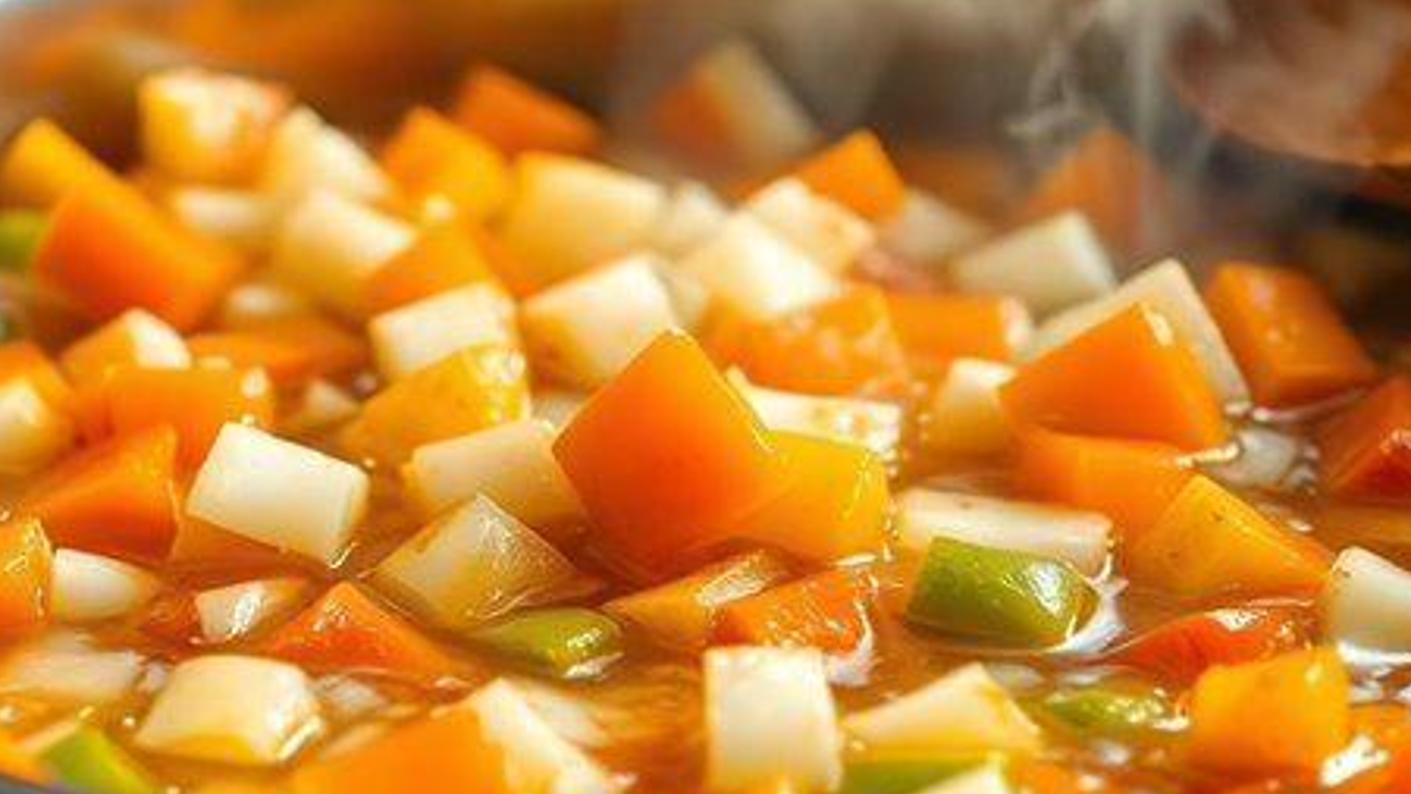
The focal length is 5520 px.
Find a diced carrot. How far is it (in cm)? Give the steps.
Pixel: (669, 456)
Edge pixels: (641, 349), (694, 557)
Size in the image = sqrt((694 - 641)^2 + (557 - 349)^2) = 215 px
Physical size: about 2.3 cm
Depth = focal length * physical size / size in the image = 5520 * 2.3 / 215 = 59.1 cm
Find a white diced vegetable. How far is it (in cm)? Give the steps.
Pixel: (1001, 525)
Edge pixels: (892, 516), (1108, 538)
Size in the image = sqrt((1108 - 892)^2 + (538 - 516)^2) = 217 px
Physical size: about 2.4 cm
Depth = focal length * physical size / size in the image = 5520 * 2.4 / 217 = 61.1 cm
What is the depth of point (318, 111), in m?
0.711
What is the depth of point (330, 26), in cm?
68.9
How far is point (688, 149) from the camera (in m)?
0.719
